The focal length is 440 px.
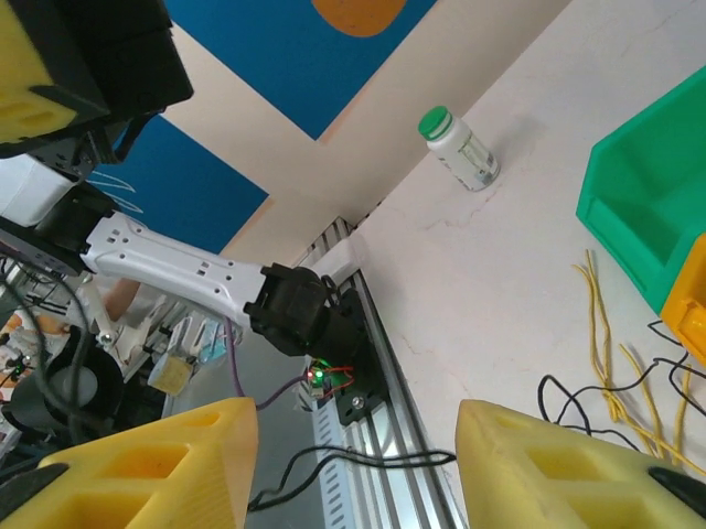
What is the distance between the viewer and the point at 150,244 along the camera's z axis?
46.9cm

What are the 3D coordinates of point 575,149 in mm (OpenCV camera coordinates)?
(235, -121, 451)

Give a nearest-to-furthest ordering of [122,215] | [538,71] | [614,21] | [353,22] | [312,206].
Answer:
1. [122,215]
2. [614,21]
3. [538,71]
4. [353,22]
5. [312,206]

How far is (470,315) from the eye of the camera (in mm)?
437

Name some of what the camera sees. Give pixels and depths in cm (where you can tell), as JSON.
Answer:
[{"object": "small green-capped bottle", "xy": [458, 149], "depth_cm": 49.1}, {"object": "thin black strand", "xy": [364, 455]}]

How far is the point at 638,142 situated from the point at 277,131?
20.52 inches

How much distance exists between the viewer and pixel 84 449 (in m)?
0.069

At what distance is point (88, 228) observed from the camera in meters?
0.460

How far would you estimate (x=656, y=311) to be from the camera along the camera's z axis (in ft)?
0.906

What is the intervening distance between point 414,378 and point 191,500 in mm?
408

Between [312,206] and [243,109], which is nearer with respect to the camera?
[243,109]

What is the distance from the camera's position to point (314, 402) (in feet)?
1.822

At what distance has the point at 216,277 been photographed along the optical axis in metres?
0.467

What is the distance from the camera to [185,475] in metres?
0.062

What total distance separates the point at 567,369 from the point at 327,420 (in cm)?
28.9

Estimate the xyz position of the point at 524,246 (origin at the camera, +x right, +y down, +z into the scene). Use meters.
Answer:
(0.174, -0.018, 0.433)

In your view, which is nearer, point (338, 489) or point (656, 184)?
point (656, 184)

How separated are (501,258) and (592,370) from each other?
0.156m
